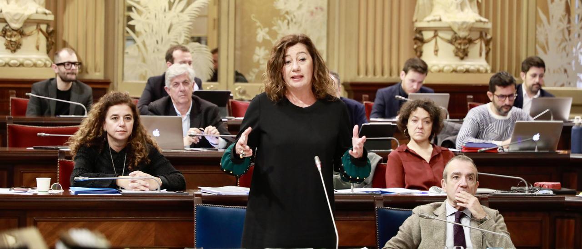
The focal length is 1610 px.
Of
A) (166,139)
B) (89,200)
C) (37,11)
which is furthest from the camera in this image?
(37,11)

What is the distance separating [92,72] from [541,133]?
7721mm

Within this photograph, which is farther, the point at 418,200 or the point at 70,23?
the point at 70,23

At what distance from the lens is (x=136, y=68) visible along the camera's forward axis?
59.4 ft

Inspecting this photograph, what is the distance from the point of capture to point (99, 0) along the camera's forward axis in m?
17.5

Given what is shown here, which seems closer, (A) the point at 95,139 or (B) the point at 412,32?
(A) the point at 95,139

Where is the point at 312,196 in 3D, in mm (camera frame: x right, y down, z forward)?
(70, 231, 5191)

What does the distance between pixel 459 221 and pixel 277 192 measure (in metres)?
1.13

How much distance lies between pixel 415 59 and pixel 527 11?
13.3 ft

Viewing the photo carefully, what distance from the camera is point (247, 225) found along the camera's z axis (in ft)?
17.5

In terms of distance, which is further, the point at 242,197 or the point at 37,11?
the point at 37,11

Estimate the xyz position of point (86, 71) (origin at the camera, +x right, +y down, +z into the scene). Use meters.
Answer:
(-2.22, -0.58, 17.44)

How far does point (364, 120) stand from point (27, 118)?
2.67 m

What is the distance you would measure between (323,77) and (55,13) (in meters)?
12.4

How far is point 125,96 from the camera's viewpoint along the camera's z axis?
310 inches

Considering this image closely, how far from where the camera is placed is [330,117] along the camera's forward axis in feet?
17.3

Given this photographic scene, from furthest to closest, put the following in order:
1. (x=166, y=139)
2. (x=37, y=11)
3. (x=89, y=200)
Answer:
(x=37, y=11) > (x=166, y=139) > (x=89, y=200)

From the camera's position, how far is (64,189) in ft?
25.6

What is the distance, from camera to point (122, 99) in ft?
25.6

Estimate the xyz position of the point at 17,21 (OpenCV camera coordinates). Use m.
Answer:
(-2.81, -1.06, 16.55)

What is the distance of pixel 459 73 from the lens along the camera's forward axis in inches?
691

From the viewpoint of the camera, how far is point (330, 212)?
521 centimetres

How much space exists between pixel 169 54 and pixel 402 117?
5.86 meters
